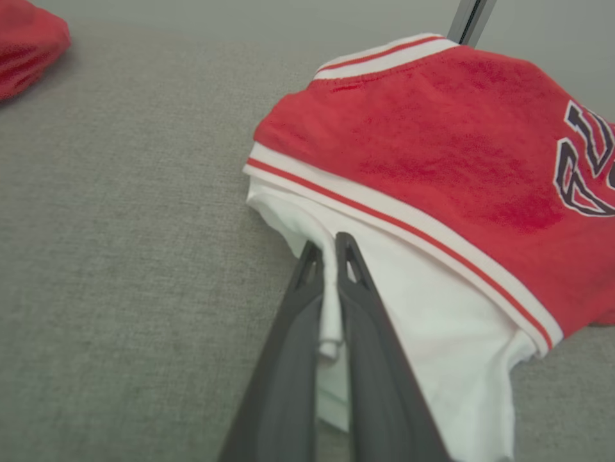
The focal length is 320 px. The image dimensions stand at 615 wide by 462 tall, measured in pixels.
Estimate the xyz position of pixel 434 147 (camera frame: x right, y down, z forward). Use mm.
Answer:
(63, -41, 150)

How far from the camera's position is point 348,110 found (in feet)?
0.509

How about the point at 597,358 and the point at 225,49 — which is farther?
the point at 225,49

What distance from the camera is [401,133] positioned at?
15.1 centimetres

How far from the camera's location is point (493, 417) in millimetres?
100

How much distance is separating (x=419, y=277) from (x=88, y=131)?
200 mm

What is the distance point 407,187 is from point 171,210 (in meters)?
0.115

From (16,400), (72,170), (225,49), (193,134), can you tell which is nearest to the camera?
(16,400)

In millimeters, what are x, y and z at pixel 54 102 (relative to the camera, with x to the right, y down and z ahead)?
(-160, -81, 206)

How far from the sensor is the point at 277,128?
0.153m

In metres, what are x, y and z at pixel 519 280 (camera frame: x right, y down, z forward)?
(0.092, 0.022, 0.128)

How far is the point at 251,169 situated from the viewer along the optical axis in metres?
0.153

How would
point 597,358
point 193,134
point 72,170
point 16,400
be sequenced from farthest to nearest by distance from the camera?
point 193,134 > point 72,170 > point 597,358 > point 16,400

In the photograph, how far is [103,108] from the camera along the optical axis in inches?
8.09

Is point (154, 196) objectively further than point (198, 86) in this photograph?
No

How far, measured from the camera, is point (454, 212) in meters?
0.148

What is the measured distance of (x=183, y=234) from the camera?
5.82 inches

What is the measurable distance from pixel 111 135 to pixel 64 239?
0.246 feet

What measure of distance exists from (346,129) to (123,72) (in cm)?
19.4

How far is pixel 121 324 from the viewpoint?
123 millimetres

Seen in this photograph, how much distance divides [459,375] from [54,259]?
16.5 centimetres

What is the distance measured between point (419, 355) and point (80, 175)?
179 millimetres

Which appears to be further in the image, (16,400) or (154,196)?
(154,196)
